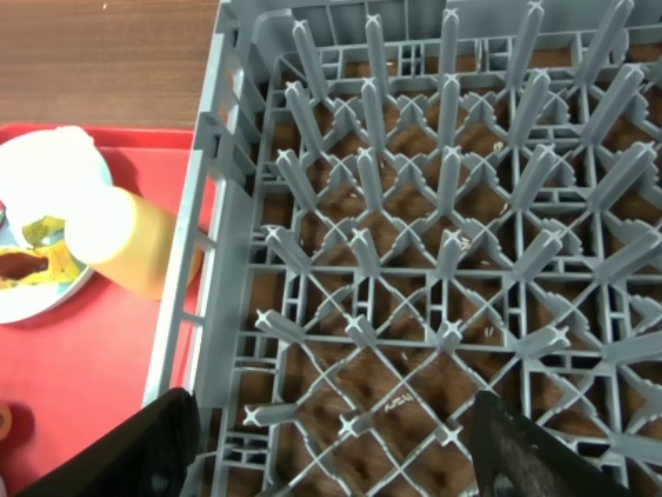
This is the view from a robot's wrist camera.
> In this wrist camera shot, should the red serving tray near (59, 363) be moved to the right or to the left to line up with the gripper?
right
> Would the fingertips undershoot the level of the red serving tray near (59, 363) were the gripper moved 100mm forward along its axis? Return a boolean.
true
